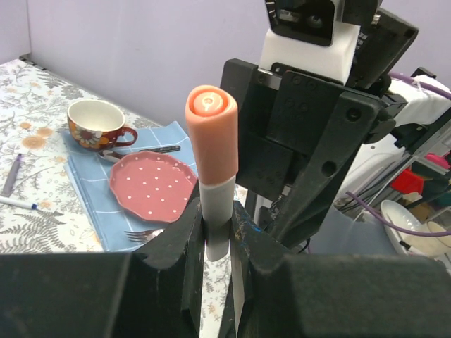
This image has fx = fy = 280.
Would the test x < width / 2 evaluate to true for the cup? yes
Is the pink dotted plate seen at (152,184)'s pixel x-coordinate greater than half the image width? no
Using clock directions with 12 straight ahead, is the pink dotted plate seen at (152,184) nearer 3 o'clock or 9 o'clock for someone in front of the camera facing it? 3 o'clock
